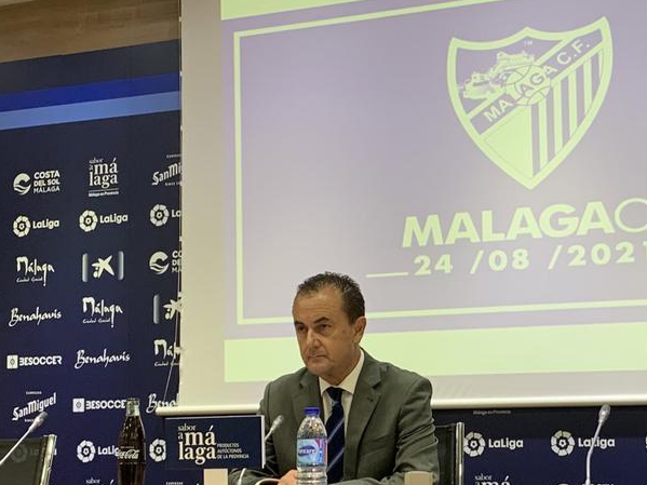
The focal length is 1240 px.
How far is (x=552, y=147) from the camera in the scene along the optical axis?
4621 millimetres

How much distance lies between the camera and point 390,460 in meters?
3.48

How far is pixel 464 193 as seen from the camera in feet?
15.6

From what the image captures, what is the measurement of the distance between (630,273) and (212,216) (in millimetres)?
1778

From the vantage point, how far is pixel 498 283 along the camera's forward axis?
465 centimetres

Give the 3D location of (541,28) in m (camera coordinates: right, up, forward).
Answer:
(0.83, 0.82, 4.71)

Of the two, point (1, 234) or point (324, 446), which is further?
point (1, 234)

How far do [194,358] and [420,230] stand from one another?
1117mm

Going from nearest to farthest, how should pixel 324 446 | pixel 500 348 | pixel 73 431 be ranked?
1. pixel 324 446
2. pixel 500 348
3. pixel 73 431

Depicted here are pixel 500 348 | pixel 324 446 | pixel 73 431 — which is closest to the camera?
pixel 324 446

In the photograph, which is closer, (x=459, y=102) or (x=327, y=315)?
(x=327, y=315)

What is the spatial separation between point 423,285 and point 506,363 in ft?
1.48

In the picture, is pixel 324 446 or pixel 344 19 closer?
pixel 324 446

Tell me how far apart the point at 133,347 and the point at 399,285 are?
1333 millimetres

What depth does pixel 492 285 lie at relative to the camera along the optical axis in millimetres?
4663

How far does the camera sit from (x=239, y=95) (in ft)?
17.2

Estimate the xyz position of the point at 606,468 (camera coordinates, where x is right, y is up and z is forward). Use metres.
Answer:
(1.04, -0.83, 4.48)

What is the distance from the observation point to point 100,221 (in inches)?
222

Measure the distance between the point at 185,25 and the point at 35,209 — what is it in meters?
1.14

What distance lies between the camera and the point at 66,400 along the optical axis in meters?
5.61

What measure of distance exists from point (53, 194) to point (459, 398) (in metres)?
2.21

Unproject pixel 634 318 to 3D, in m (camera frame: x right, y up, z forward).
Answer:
(1.12, -0.27, 4.40)

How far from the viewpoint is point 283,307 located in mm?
5015
